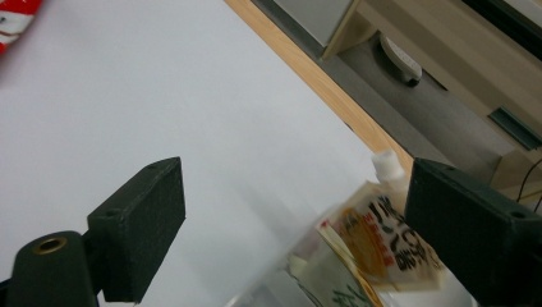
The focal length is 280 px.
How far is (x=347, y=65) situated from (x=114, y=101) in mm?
1519

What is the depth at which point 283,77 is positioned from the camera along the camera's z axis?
0.453m

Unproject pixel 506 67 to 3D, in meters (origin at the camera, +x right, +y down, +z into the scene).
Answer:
(0.908, -0.331, 1.058)

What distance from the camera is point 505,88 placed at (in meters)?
1.093

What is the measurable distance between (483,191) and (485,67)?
4.450 ft

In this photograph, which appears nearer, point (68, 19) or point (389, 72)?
point (68, 19)

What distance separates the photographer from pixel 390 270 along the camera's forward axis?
0.744 ft

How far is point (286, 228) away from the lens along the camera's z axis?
0.316 meters

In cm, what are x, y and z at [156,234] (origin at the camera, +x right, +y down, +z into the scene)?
(-3.2, 2.3, 7.8)

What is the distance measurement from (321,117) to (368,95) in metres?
1.234

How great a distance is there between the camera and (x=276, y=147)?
0.373 meters

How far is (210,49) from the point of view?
433 mm

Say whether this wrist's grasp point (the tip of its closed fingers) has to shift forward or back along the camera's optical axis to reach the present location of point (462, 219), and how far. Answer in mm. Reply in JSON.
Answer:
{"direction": "back", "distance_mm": 37}

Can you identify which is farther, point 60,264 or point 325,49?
point 325,49

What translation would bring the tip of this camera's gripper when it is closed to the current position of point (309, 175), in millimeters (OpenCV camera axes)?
(43, 23, 254)

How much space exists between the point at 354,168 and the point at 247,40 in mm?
279

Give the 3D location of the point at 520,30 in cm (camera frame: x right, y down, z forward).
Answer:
(66.9, -32.9, 73.8)

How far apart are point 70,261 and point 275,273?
257 millimetres

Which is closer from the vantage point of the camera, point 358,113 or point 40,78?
point 40,78

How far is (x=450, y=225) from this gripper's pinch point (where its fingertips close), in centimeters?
5.6

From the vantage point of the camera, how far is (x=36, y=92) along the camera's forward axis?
11.93 inches

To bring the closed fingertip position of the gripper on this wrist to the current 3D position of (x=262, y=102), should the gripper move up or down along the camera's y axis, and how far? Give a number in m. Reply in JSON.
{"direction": "up", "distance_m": 0.080}

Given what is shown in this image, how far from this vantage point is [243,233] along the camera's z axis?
29.7 centimetres

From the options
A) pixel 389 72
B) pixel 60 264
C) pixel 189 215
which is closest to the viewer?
pixel 60 264

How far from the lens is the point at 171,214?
87mm

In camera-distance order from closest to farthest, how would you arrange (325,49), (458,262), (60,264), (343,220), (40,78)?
1. (60,264)
2. (458,262)
3. (343,220)
4. (40,78)
5. (325,49)

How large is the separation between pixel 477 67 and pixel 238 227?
1.280m
